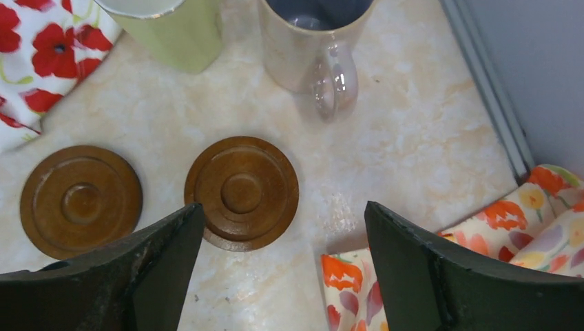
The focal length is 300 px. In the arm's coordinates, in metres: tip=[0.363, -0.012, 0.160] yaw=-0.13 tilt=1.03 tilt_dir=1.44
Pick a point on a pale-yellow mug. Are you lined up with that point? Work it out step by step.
Pale-yellow mug: at (175, 27)
Where the gripper would land if lowered vertically: (285, 212)
Error right in the picture ≈ -0.080 m
Error up in the picture ≈ 0.130 m
Picture right, in the arm's axes = (cos(yaw), sin(yaw)) = (cos(-0.13), sin(-0.13)) = (0.992, -0.130)
Picture up, in the arm's axes = (-sin(yaw), cos(yaw)) = (0.130, 0.992)
Move = error right · picture right + error up · picture up = -0.080 · (0.992, -0.130) + 0.130 · (0.130, 0.992) = (-0.062, 0.139) m
Goal = tip + move = (0.363, -0.012) + (-0.062, 0.139) = (0.301, 0.127) m
Distance to move = √((-0.062)² + 0.139²) = 0.152 m
Lined up (within 0.02 m)? 0.152 ≥ 0.02, so no
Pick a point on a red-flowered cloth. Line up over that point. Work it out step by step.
Red-flowered cloth: at (59, 34)
Where the gripper would land if lowered vertically: (285, 212)
Error right in the picture ≈ -0.225 m
Error up in the picture ≈ 0.172 m
Picture right, in the arm's axes = (cos(yaw), sin(yaw)) = (cos(-0.13), sin(-0.13)) = (0.992, -0.130)
Picture up, in the arm's axes = (-sin(yaw), cos(yaw)) = (0.130, 0.992)
Move = error right · picture right + error up · picture up = -0.225 · (0.992, -0.130) + 0.172 · (0.130, 0.992) = (-0.201, 0.200) m
Goal = tip + move = (0.363, -0.012) + (-0.201, 0.200) = (0.162, 0.188) m
Distance to move = √((-0.201)² + 0.200²) = 0.284 m
Lined up to begin with (within 0.02 m)? 0.284 ≥ 0.02, so no
